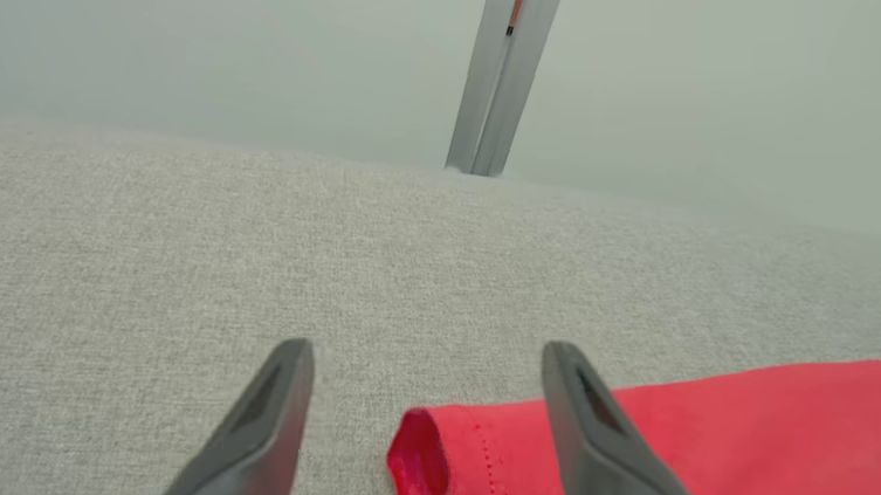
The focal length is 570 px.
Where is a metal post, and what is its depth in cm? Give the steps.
Position in the image: (510, 55)
Edge pixels: (476, 33), (541, 55)
Size in the image = √((541 − 476)² + (55 − 33)²) = 69 px
Physical size ≈ 7.6 cm
Depth = focal length × physical size ÷ size in the image = 570 × 7.6 ÷ 69 = 62.8 cm
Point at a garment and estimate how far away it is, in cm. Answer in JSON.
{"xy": [831, 476], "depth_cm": 21.3}
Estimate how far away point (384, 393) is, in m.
0.208
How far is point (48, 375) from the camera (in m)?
0.188
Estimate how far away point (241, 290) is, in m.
0.237
